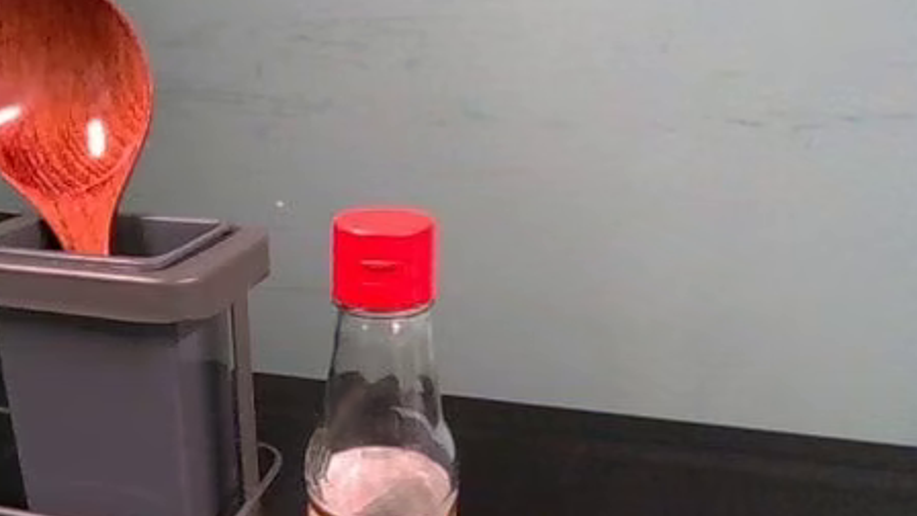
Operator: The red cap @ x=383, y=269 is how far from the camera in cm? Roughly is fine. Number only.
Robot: 21
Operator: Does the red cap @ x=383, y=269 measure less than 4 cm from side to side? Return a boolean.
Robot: true
